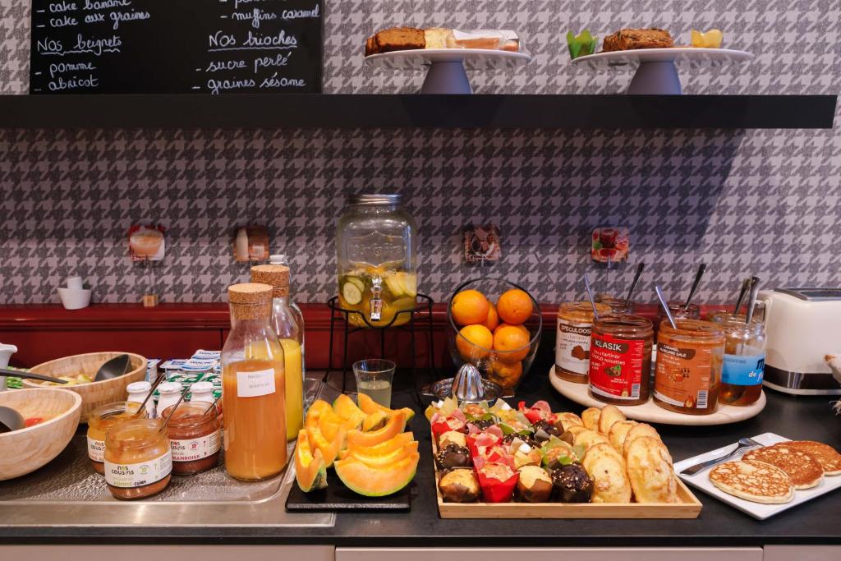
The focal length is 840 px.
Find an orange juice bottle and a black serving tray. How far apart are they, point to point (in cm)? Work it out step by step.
Orange juice bottle: pixel (252, 387), depth ≈ 117.4 cm
Black serving tray: pixel (345, 499), depth ≈ 116.7 cm
Difference in the image plane ≈ 20.3 cm
Depth difference = 117.4 − 116.7 = 0.7 cm
Total distance = √(difference in the image plane² + depth difference²) = √(20.3² + 0.7²) = 20.3 cm
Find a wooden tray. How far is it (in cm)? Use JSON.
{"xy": [566, 508], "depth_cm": 112.6}
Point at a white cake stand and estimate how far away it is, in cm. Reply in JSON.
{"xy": [659, 411], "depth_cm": 137.8}
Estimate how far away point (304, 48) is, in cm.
163.0
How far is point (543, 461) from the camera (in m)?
1.177
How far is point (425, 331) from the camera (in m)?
1.683
